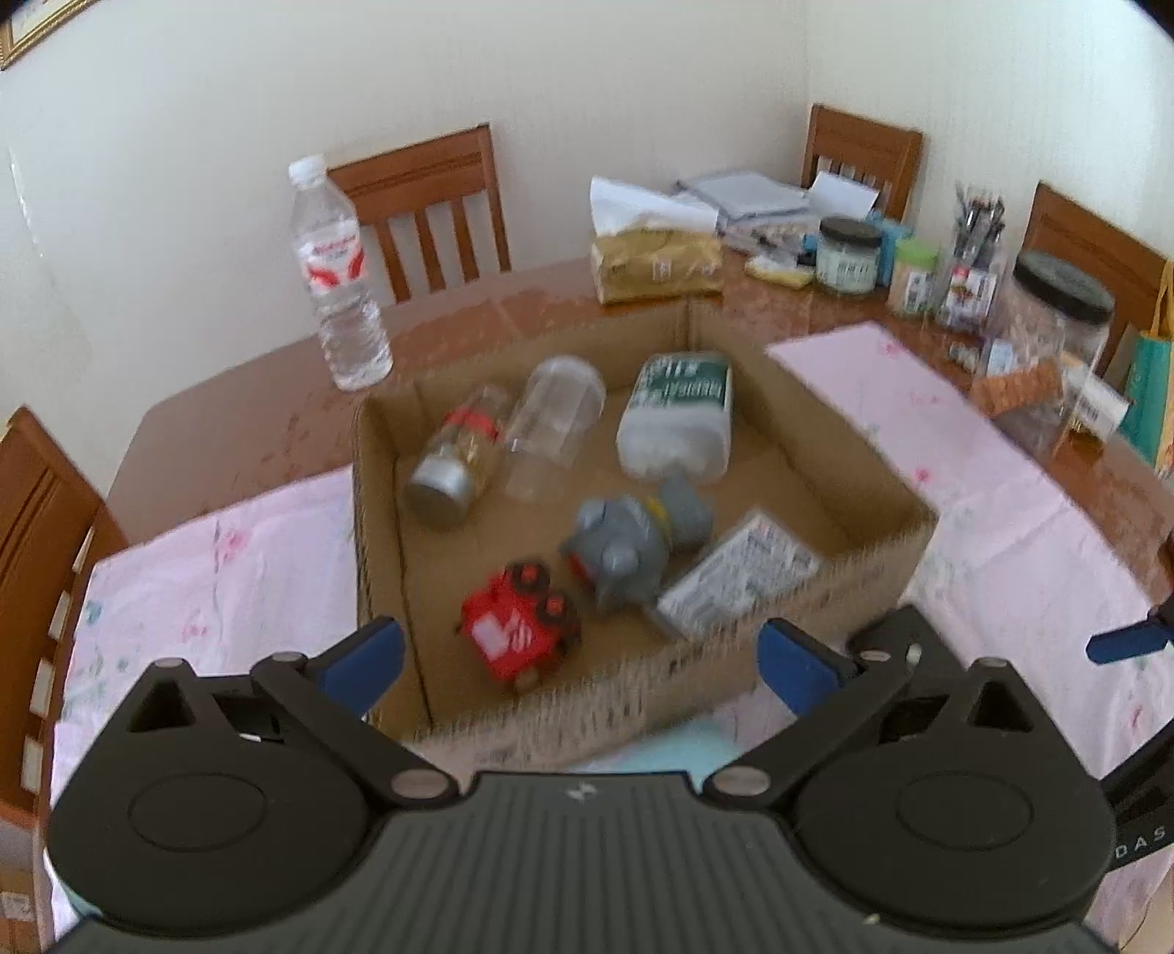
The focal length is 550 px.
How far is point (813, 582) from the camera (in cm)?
18.9
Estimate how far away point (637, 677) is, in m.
0.184
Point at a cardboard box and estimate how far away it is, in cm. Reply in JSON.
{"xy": [800, 465], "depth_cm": 31.0}
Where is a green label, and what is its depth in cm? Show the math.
Pixel: (670, 379)
Opposite edges: (637, 380), (727, 380)
Size in the image = 727 - 637 = 90 px
Actual size ≈ 5.7 cm
Depth = focal length · actual size / size in the image = 550 · 5.7 / 90 = 34.8 cm
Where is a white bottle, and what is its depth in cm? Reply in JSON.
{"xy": [328, 246], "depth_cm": 38.4}
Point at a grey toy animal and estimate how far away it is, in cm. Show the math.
Pixel: (621, 541)
Opposite edges: (580, 576), (699, 497)
Size in the image = √((699 - 580)² + (576 - 497)²) = 143 px
Actual size ≈ 6.9 cm
Depth = focal length · actual size / size in the image = 550 · 6.9 / 143 = 26.5 cm
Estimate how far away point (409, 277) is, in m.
1.125
